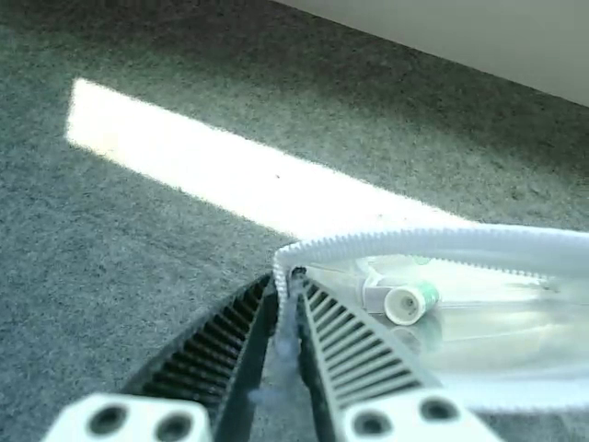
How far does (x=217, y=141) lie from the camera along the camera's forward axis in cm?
32.4

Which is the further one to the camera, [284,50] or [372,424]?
[284,50]

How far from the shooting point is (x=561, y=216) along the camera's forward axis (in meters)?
0.332

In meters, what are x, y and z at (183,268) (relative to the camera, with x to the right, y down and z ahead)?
(-0.077, 0.024, 0.276)

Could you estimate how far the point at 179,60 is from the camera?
1.160 feet

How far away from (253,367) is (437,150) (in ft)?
0.951

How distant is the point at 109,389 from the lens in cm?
24.0

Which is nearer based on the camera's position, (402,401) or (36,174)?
(402,401)

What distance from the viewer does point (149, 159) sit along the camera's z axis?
310mm

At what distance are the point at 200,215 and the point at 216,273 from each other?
45 millimetres

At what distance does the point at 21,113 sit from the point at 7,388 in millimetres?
199

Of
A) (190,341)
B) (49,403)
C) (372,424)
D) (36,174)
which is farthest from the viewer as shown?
(36,174)

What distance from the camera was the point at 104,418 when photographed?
7.3 cm

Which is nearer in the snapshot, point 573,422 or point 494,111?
point 573,422

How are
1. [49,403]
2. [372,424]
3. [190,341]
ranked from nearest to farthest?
[372,424] < [190,341] < [49,403]

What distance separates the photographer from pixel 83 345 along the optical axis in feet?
0.819

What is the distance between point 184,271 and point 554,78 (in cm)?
37.6

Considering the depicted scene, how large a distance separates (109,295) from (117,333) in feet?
0.084

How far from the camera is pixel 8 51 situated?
1.100ft

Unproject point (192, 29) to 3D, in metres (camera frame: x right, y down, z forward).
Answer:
(-0.094, -0.179, 0.369)

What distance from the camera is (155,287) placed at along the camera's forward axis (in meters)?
0.268

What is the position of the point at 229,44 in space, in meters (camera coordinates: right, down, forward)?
(-0.061, -0.166, 0.367)

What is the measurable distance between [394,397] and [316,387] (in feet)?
0.073
